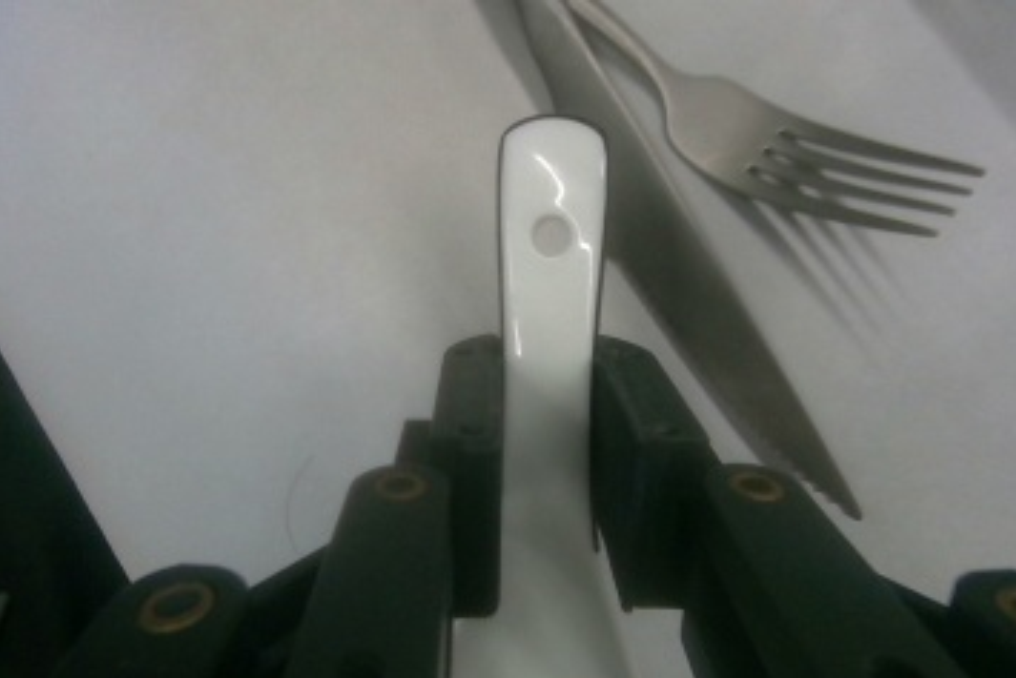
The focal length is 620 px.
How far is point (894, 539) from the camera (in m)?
0.133
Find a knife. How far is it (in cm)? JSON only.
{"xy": [659, 250], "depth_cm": 14.0}
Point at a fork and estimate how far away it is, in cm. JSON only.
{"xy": [774, 155], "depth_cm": 14.3}
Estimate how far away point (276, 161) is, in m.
0.144
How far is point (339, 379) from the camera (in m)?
0.138
